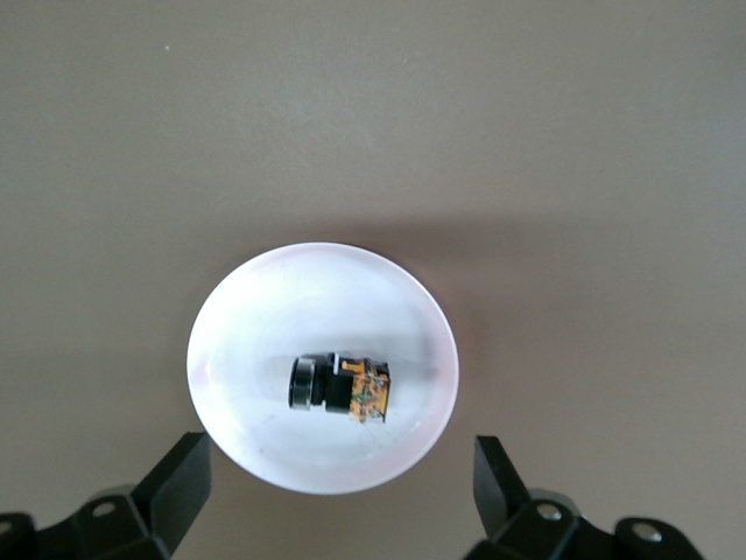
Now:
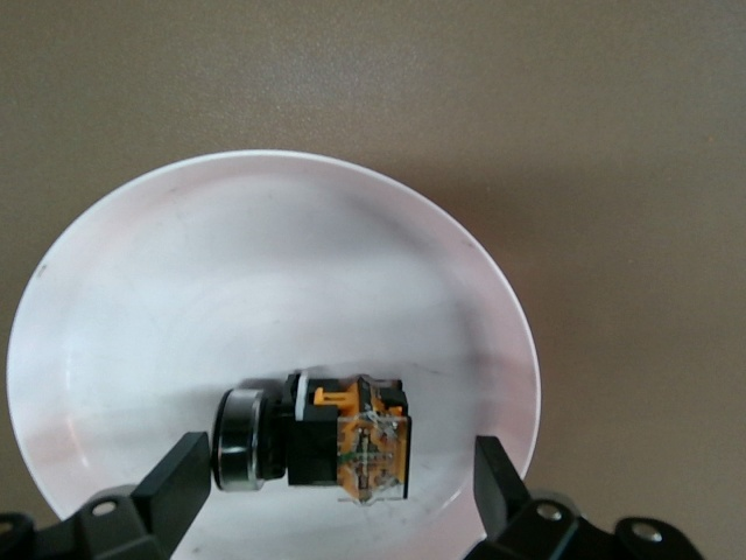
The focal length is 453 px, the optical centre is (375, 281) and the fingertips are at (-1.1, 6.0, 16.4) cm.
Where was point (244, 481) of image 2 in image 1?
[303, 405]
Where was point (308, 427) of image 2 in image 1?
[339, 379]
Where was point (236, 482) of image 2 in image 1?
[299, 405]
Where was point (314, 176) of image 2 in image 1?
[351, 255]
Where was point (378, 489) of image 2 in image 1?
[370, 416]
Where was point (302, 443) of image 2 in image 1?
[334, 387]
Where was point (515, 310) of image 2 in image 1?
[447, 332]
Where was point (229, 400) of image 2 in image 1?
[298, 363]
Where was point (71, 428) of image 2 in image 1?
[208, 371]
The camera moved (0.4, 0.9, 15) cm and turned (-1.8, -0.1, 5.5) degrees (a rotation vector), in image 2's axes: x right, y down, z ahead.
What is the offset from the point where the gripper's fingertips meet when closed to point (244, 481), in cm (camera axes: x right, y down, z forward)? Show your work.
Same point in image 1: (303, 405)
Lens distortion: small
With the camera's turn undone = (303, 405) rotated by (1.8, 0.1, -5.5) degrees = (316, 396)
Shift in y = 396 - 481 = -85 px
Pixels from centre = 396 - 281 = 115 px
Depth = (focal length * move down - pixels from centre * move ahead) / shift = (453 * 0.9 - 115 * 15) / (-85) = (407.7 - 1725) / (-85) = -1317.3 / (-85) = 15.5 cm
Right of the camera = (x - centre x) * depth / focal length = (244 - 375) * 15.5 / 453 = -4.5 cm
Down from the camera = (y - centre y) * depth / focal length = (481 - 281) * 15.5 / 453 = 6.8 cm
From the fingertips = (right, down, depth) - fingertips = (-4.5, 6.8, 15.5) - (-1.1, 6.0, 16.4) = (-3.4, 0.8, -0.9) cm
Would the fingertips close on that exact spot? maybe
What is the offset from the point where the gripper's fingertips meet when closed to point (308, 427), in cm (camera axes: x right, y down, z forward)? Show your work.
Same point in image 1: (339, 379)
Lens distortion: small
With the camera's turn undone = (339, 379) rotated by (1.8, 0.1, -5.5) degrees = (349, 367)
Shift in y = 367 - 427 = -60 px
Pixels from centre = 367 - 281 = 86 px
Depth = (focal length * move down - pixels from centre * move ahead) / shift = (453 * 0.9 - 86 * 15) / (-60) = (407.7 - 1290) / (-60) = -882.3 / (-60) = 14.7 cm
Right of the camera = (x - centre x) * depth / focal length = (308 - 375) * 14.7 / 453 = -2.2 cm
Down from the camera = (y - centre y) * depth / focal length = (427 - 281) * 14.7 / 453 = 4.7 cm
From the fingertips = (right, down, depth) - fingertips = (-2.2, 4.7, 14.7) - (-1.1, 6.0, 16.4) = (-1.1, -1.3, -1.7) cm
Would the fingertips close on that exact spot? maybe
